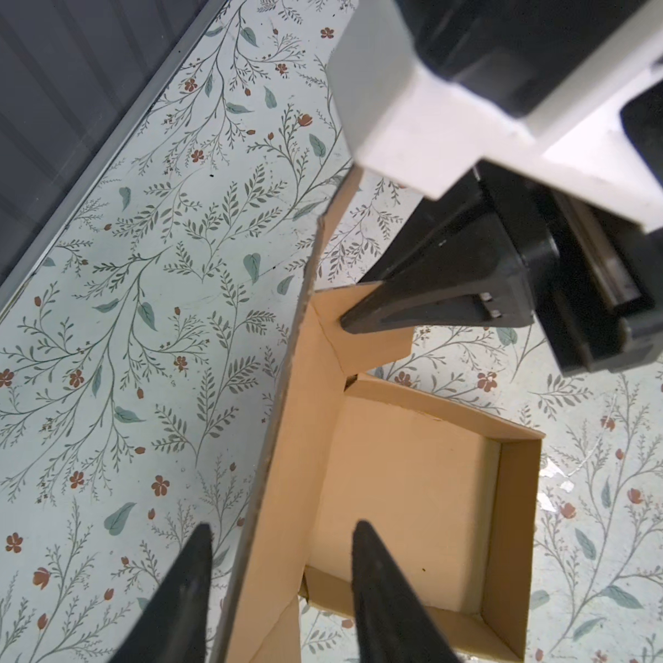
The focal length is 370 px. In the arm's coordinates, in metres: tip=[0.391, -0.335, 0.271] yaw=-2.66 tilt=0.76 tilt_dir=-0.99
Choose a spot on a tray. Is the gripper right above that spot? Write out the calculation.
Tray: pixel (405, 494)
Spot straight below the gripper: (305, 474)
Gap right in the image ≈ 0.083 m
Gap up in the image ≈ -0.013 m
Image right, in the arm's axes = (cos(yaw), sin(yaw)) = (cos(-2.66), sin(-2.66)) = (-0.886, -0.463)
Image up, in the arm's axes = (-sin(yaw), cos(yaw)) = (0.463, -0.886)
Move = gap right × image right + gap up × image up = 0.083 × (-0.886, -0.463) + (-0.013) × (0.463, -0.886) = (-0.080, -0.027) m
New position = tip + move = (0.391, -0.335) + (-0.080, -0.027) = (0.311, -0.362) m
Distance to move = √((-0.080)² + (-0.027)²) = 0.084 m
Lined up (within 0.02 m)? 0.084 ≥ 0.02, so no
